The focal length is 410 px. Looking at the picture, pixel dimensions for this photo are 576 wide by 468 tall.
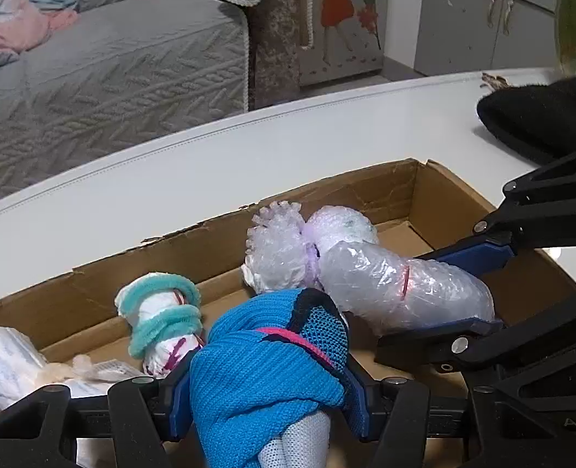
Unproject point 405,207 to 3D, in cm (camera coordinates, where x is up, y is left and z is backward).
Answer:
(1.7, -7.2, -24.5)

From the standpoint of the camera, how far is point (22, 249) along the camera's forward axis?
24.4 cm

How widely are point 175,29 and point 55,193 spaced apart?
784 mm

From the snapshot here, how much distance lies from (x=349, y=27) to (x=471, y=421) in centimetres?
157.7

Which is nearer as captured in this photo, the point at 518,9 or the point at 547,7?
the point at 547,7

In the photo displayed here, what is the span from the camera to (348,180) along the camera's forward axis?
21.6cm

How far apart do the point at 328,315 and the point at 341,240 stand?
4.9cm

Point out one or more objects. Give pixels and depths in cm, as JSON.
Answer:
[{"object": "table", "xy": [218, 155], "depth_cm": 31.7}, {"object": "grey cabinet", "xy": [480, 7], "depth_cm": 110.7}, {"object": "shallow cardboard box", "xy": [383, 183], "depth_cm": 22.7}]

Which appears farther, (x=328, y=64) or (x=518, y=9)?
(x=328, y=64)

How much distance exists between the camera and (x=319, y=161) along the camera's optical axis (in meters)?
0.312

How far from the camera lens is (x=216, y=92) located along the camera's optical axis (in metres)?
1.037

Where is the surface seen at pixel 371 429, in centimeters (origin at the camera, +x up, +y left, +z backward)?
(-5.2, -2.3, -9.9)

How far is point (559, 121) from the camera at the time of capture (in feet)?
0.959

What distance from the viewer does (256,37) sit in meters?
1.029

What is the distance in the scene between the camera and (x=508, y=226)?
161 mm

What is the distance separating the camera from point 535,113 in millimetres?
304

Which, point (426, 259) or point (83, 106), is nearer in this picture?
point (426, 259)

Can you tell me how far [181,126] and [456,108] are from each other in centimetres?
80.5
